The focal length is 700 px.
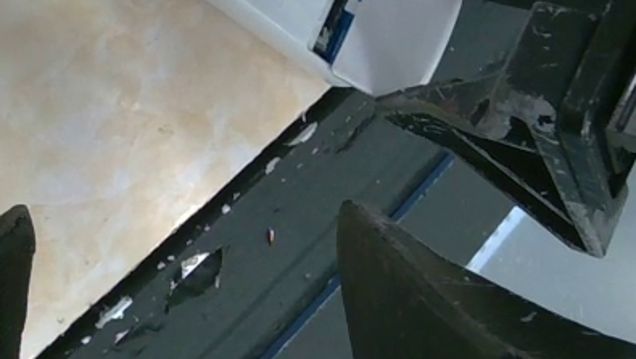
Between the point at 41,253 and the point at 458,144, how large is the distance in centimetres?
12.9

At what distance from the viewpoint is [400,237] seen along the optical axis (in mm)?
133

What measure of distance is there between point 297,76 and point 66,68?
0.090 m

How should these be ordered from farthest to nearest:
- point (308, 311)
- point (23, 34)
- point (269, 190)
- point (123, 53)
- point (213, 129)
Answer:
point (308, 311), point (269, 190), point (213, 129), point (123, 53), point (23, 34)

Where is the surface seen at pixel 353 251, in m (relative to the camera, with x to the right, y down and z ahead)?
(0.006, 0.014, 0.139)

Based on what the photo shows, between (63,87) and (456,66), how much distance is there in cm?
18.1

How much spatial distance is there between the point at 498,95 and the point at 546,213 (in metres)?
0.087

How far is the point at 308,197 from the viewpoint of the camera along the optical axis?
26.9 centimetres

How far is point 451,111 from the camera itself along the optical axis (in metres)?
0.187

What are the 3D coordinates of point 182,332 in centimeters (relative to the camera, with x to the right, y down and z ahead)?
(-4.7, 5.3, 24.0)

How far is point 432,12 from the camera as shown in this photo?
245 mm

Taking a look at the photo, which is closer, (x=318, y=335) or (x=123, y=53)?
(x=123, y=53)

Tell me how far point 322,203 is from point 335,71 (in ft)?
0.196

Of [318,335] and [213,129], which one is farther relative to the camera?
[318,335]

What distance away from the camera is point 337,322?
287 mm

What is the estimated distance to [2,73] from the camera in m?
0.177

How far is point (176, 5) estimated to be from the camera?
0.211 meters

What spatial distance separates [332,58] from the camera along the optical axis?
9.36 inches

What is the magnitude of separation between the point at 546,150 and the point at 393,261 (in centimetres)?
4.3

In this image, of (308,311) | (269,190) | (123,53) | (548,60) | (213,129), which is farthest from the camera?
(308,311)

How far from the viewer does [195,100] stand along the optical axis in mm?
224

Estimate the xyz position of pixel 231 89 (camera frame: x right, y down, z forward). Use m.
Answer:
(-0.030, -0.031, 0.233)

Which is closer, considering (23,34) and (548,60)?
(548,60)
